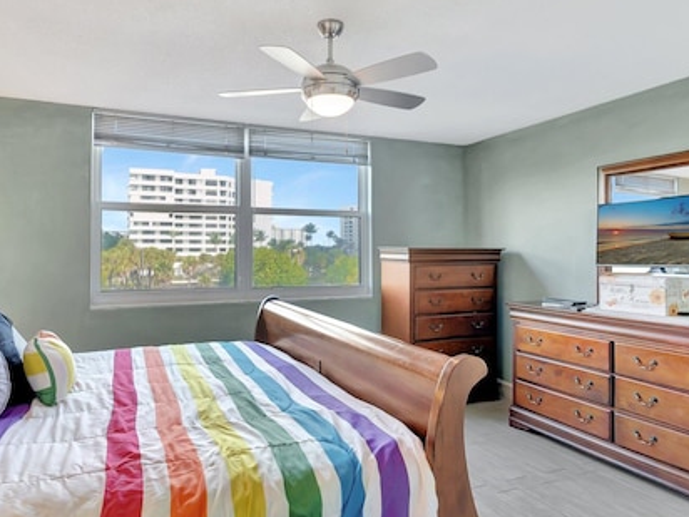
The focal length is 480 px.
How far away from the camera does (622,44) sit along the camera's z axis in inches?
102

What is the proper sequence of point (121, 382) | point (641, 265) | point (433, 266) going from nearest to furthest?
point (121, 382) → point (641, 265) → point (433, 266)

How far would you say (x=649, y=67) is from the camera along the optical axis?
2931 mm

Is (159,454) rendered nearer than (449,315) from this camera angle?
Yes

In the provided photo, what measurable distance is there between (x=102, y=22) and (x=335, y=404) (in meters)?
2.06

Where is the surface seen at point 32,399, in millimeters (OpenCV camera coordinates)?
(-1156, 519, 1736)

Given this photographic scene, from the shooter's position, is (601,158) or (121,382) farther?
(601,158)

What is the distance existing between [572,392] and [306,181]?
268cm

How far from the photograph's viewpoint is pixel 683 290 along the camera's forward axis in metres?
2.85

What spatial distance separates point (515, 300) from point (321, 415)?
10.8 feet

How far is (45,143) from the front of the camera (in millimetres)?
3434

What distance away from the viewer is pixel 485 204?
4.76 meters

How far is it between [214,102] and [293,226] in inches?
51.3

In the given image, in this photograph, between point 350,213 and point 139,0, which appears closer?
point 139,0

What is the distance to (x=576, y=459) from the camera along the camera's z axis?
3054mm

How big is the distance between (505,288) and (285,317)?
257 centimetres

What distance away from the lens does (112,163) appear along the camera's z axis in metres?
3.73

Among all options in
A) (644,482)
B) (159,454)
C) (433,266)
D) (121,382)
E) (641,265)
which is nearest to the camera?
(159,454)

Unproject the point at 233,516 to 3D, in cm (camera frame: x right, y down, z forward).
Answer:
(-27, 61, 114)

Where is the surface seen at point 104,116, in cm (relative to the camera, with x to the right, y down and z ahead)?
(-184, -109, 362)

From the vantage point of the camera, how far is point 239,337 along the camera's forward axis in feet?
13.1

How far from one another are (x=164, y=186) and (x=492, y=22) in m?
2.71

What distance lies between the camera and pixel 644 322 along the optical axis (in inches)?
109
